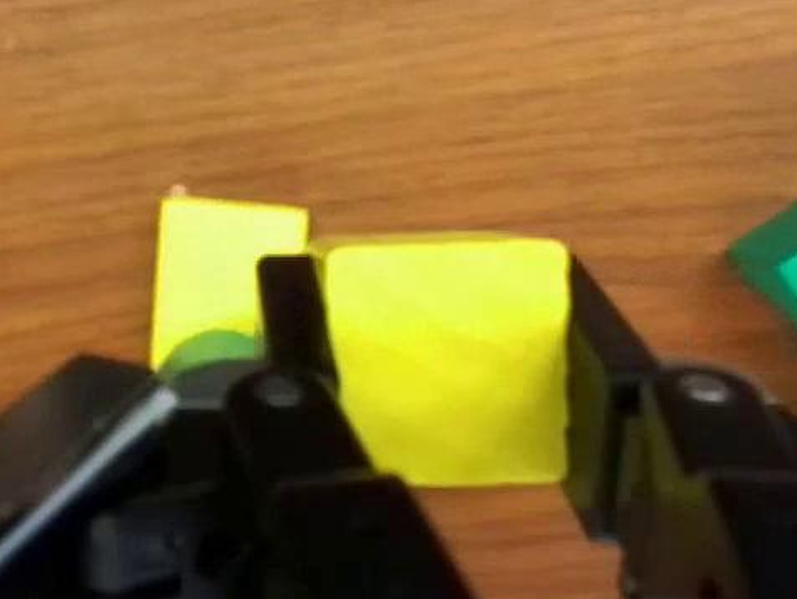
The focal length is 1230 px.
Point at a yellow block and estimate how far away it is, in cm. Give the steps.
Position in the image: (448, 305)
Edge pixels: (443, 236), (443, 485)
Size in pixels = 485 - 236 = 249 px
Physical size ≈ 3.2 cm
Distance = focal length · physical size / size in pixels = 1230 · 3.2 / 249 = 15.8 cm
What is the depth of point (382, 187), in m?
0.257
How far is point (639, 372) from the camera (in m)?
0.140
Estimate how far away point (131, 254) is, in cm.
26.4
